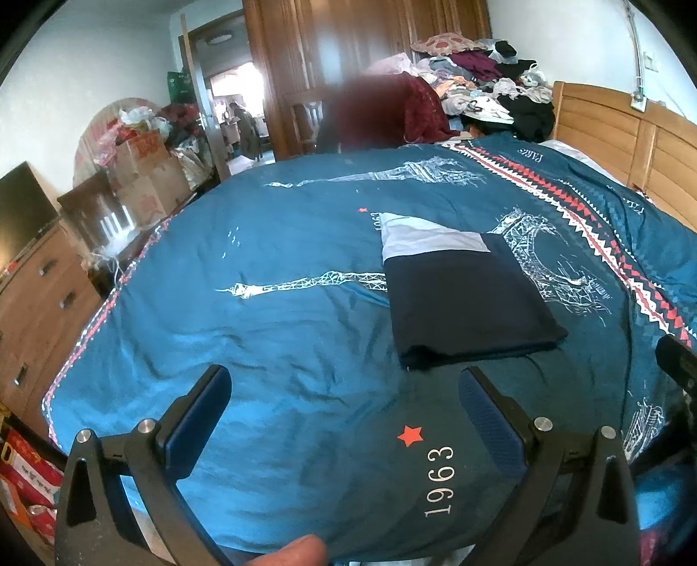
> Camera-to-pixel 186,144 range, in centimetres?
180.4 cm
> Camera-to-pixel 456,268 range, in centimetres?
43.8 cm
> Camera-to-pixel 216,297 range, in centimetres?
49.0 cm
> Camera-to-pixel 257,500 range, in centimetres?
21.2 cm
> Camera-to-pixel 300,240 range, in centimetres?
62.1 cm
